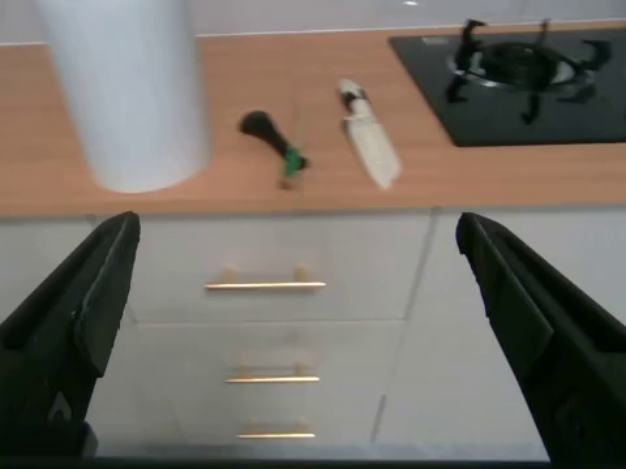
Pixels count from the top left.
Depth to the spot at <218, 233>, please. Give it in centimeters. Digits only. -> 45.7
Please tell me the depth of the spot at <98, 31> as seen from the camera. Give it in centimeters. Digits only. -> 31.8
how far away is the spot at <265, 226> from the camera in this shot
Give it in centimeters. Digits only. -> 45.0
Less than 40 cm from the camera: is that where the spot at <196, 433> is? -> nope
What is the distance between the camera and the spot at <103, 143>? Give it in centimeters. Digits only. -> 37.6
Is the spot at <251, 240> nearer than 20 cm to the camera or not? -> nope
